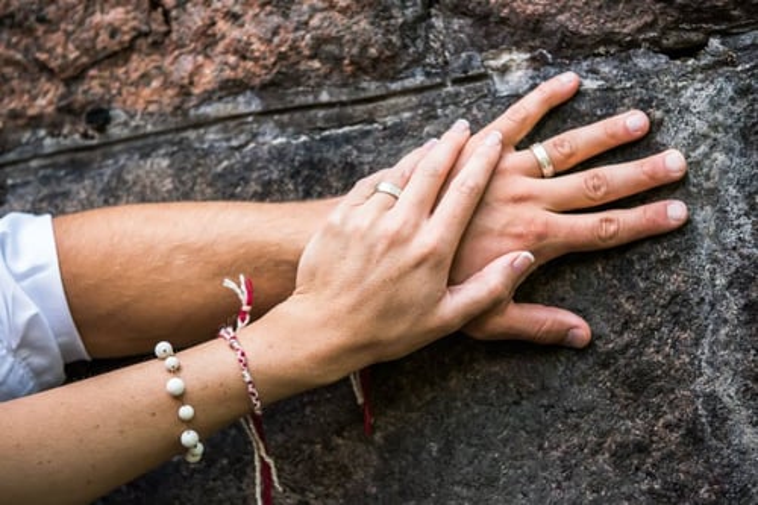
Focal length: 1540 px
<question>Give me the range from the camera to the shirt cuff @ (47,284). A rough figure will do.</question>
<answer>Approx. 91cm.</answer>
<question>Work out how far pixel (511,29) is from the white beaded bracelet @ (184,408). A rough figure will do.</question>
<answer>Approx. 30cm.</answer>
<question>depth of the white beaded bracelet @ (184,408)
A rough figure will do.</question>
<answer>Approx. 85cm.</answer>
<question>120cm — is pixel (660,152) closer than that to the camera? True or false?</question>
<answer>True.</answer>
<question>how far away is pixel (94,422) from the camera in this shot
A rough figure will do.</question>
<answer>Approx. 85cm.</answer>
